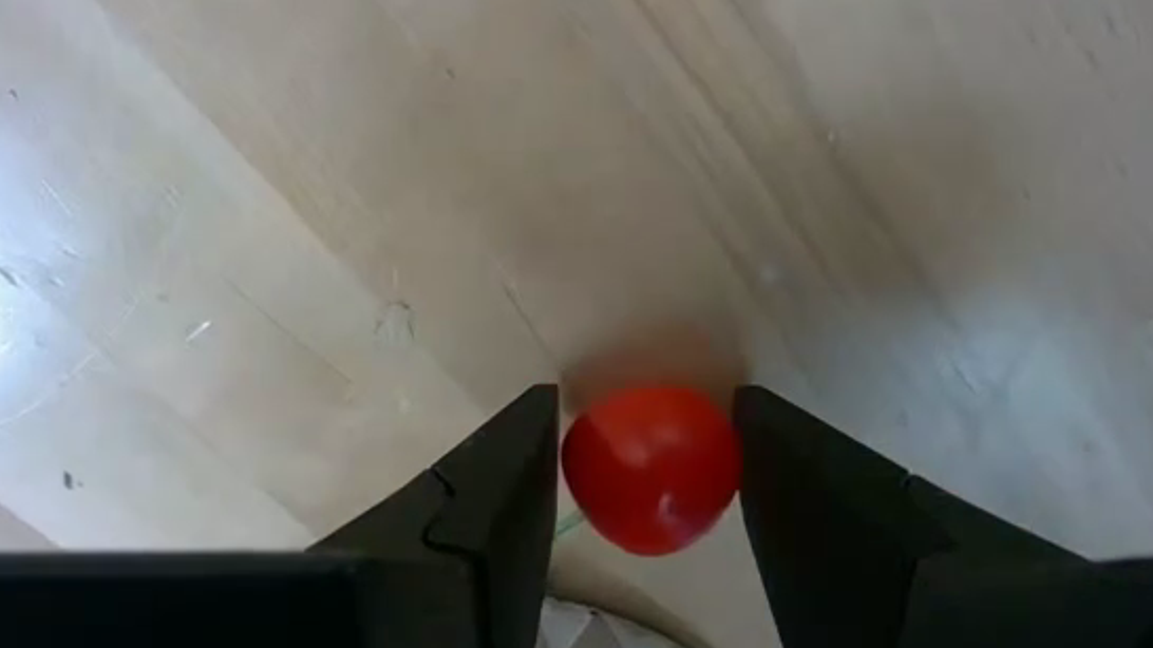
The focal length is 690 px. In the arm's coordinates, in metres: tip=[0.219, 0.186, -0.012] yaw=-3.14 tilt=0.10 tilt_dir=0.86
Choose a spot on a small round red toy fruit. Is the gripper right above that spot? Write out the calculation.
Small round red toy fruit: at (649, 444)
Spot straight below the gripper: (660, 421)
Gap right in the picture ≈ -0.002 m
Gap up in the picture ≈ 0.006 m, ignoring height (the point only appears below the landing spot because of the viewpoint)
Picture right, in the arm's axes = (cos(yaw), sin(yaw)) = (cos(-3.14), sin(-3.14)) = (-1.000, -0.002)
Picture up, in the arm's axes = (-sin(yaw), cos(yaw)) = (0.002, -1.000)
Move = gap right * picture right + gap up * picture up = -0.002 * (-1.000, -0.002) + 0.006 * (0.002, -1.000) = (0.002, -0.006) m
New position = tip + move = (0.219, 0.186) + (0.002, -0.006) = (0.221, 0.180) m
Distance to move = sqrt(0.002^2 + (-0.006)^2) = 0.006 m
Lined up (within 0.02 m)? 0.006 < 0.02, so yes
